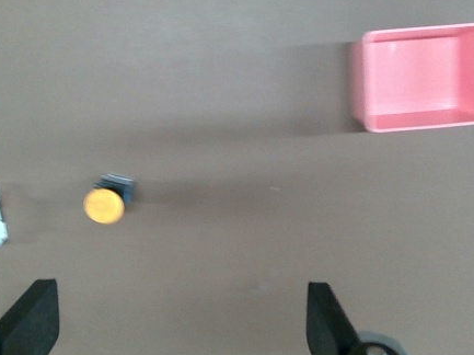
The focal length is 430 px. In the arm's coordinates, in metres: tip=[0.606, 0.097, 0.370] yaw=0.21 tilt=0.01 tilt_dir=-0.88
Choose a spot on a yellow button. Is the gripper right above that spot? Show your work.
Yellow button: pixel (104, 204)
Going straight down, the gripper lands at: (202, 149)
Gap right in the picture ~ -0.105 m
Gap up in the picture ~ -0.048 m
Picture right, in the arm's axes = (cos(yaw), sin(yaw)) = (cos(0.21), sin(0.21)) = (0.978, 0.208)
Picture up, in the arm's axes = (-sin(yaw), cos(yaw)) = (-0.208, 0.978)
Move = gap right * picture right + gap up * picture up = -0.105 * (0.978, 0.208) + (-0.048) * (-0.208, 0.978) = (-0.093, -0.069) m
Goal = tip + move = (0.606, 0.097) + (-0.093, -0.069) = (0.513, 0.028) m
Length of the move = sqrt((-0.093)**2 + (-0.069)**2) = 0.116 m
Lined up (within 0.02 m)? 0.116 >= 0.02, so no
